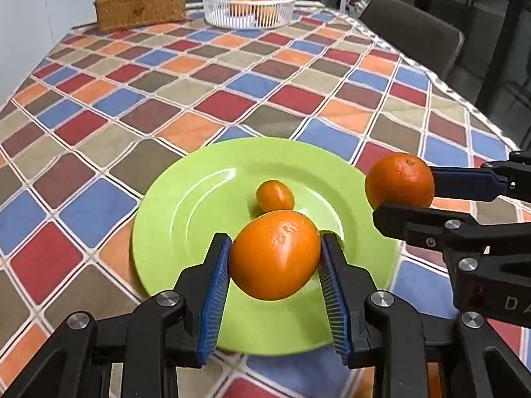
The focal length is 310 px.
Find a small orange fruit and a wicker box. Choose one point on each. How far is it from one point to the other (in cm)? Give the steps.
Small orange fruit: at (273, 255), depth ≈ 10.2 cm
Wicker box: at (148, 5), depth ≈ 69.7 cm
Offset across the image ≈ 56.7 cm
Depth offset = 69.7 - 10.2 = 59.5 cm
Straight-line distance = sqrt(offset across the image^2 + depth offset^2) = sqrt(56.7^2 + 59.5^2) = 82.2 cm
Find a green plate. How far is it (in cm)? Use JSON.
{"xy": [204, 195], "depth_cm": 28.1}
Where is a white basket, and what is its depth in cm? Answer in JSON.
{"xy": [223, 12], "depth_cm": 69.1}
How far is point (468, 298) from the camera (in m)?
0.078
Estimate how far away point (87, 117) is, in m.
0.386
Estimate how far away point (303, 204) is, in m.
0.284
